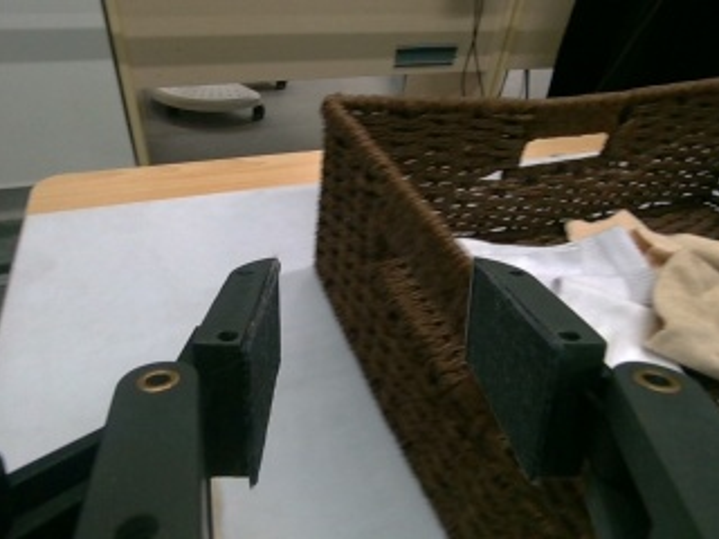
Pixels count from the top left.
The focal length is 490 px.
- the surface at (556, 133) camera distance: 13.8in
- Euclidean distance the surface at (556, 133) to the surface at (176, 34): 48.5in
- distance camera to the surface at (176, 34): 49.9in
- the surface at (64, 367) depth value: 10.4in
